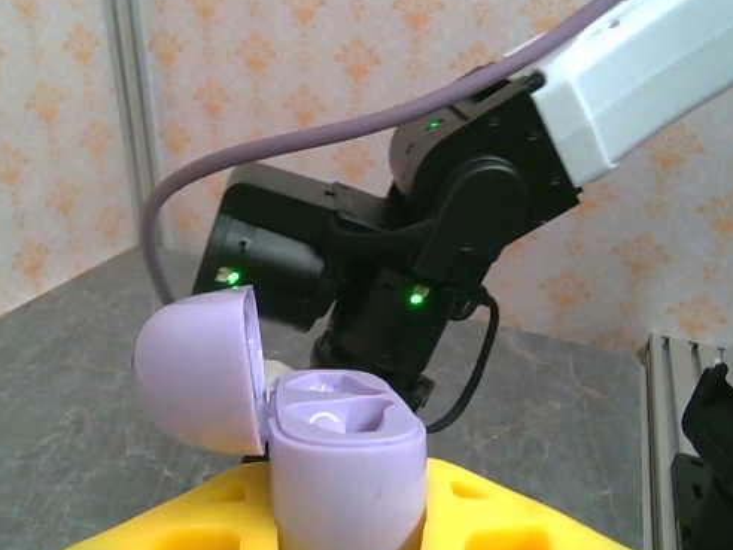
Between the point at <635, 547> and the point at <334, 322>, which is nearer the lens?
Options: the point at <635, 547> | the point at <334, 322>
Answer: the point at <334, 322>
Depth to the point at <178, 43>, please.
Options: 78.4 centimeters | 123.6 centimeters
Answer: 78.4 centimeters
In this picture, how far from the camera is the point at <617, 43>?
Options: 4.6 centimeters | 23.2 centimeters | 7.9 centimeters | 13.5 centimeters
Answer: 23.2 centimeters
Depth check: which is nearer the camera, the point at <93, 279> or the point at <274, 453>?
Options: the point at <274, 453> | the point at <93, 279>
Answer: the point at <274, 453>
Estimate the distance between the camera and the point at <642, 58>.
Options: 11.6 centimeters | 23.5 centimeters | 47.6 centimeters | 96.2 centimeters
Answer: 23.5 centimeters
